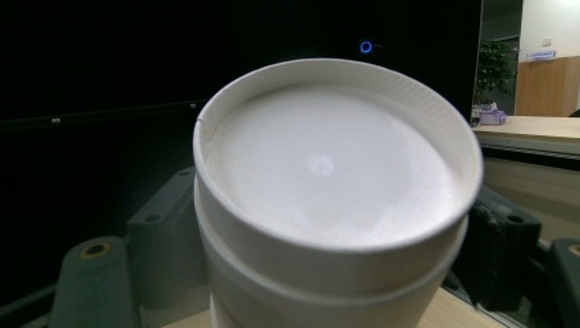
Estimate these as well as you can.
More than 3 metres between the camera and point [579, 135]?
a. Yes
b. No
b
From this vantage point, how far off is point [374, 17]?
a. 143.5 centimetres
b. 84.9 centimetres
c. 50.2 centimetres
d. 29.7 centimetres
a
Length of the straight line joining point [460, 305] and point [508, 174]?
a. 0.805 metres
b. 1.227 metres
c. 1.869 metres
b
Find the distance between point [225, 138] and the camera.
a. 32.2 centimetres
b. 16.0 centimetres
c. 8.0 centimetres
c
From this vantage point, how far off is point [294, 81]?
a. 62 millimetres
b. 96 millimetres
b
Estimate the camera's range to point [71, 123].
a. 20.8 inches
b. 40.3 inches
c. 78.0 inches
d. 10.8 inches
b
